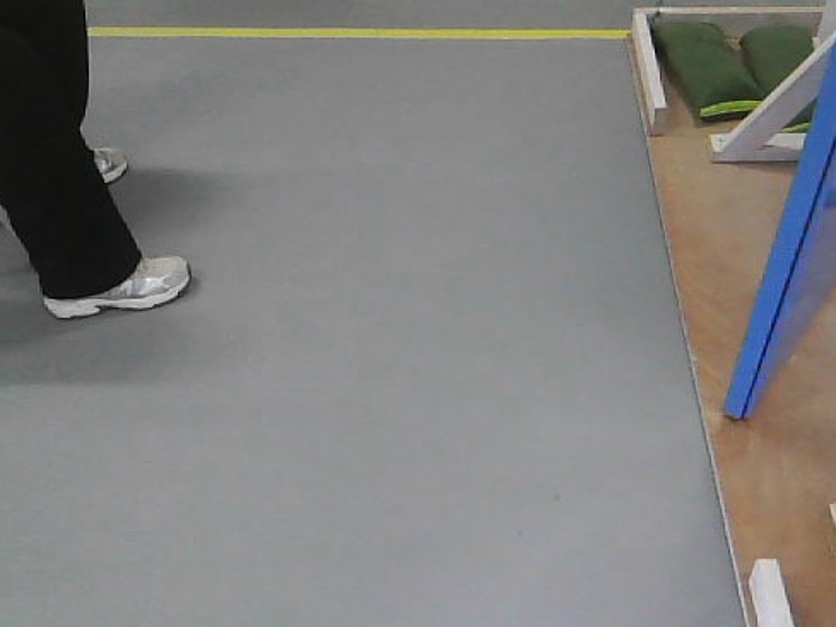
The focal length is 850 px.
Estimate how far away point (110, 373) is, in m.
1.758
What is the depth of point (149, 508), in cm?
154.6
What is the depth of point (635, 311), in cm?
182.4
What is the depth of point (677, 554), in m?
1.456
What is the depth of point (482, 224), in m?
2.023
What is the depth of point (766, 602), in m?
1.327
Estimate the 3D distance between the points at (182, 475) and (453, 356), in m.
0.575
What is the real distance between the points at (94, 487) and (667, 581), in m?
1.061
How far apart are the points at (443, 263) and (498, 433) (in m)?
0.502
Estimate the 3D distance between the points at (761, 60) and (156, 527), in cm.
190.5
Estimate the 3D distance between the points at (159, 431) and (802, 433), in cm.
124.6
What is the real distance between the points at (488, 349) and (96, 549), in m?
0.826
